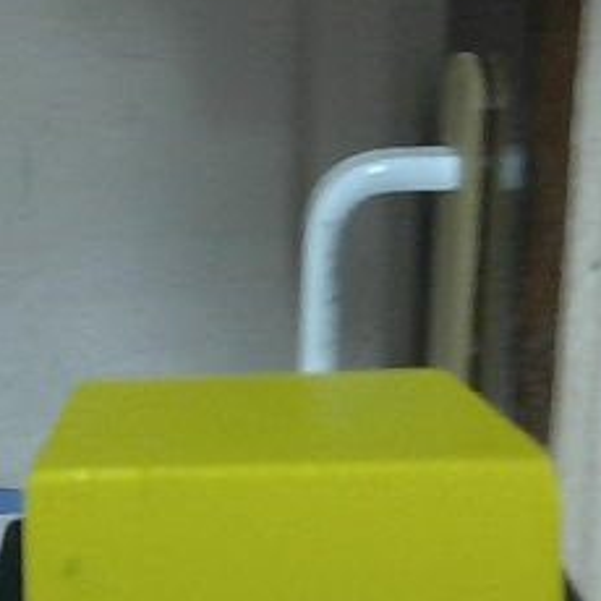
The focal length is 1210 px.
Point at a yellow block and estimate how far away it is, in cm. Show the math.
Pixel: (288, 570)
Edge pixels: (24, 568), (560, 568)
Apparent size = 560 − 24 = 536 px
Actual size ≈ 5.1 cm
Distance from the camera = focal length × actual size / apparent size = 1210 × 5.1 / 536 = 11.5 cm
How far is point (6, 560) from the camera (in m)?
0.142
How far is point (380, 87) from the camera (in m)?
0.405
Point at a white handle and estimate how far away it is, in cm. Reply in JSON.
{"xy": [422, 168], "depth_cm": 25.9}
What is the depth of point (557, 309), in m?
0.216
